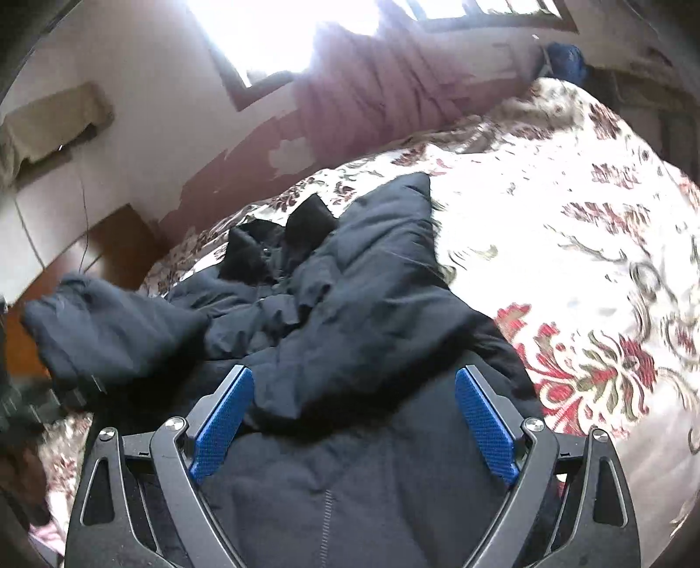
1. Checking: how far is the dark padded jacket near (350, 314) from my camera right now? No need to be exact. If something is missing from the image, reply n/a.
Around 19 cm
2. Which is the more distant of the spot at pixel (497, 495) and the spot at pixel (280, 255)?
The spot at pixel (280, 255)
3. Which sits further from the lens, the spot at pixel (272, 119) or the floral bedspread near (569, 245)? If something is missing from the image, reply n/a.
The spot at pixel (272, 119)
